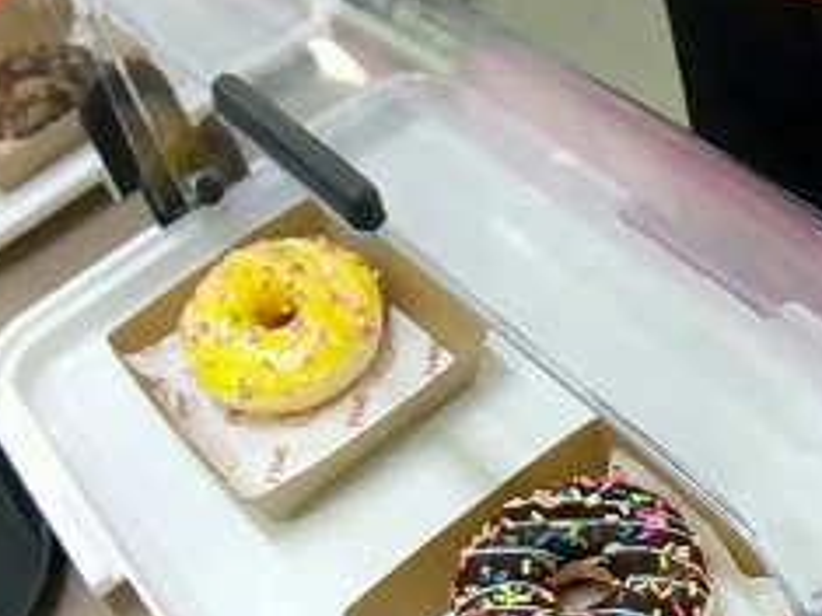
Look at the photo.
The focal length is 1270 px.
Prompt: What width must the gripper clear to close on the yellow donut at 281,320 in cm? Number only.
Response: 9.1

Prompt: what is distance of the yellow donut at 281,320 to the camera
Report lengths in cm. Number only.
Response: 58.1

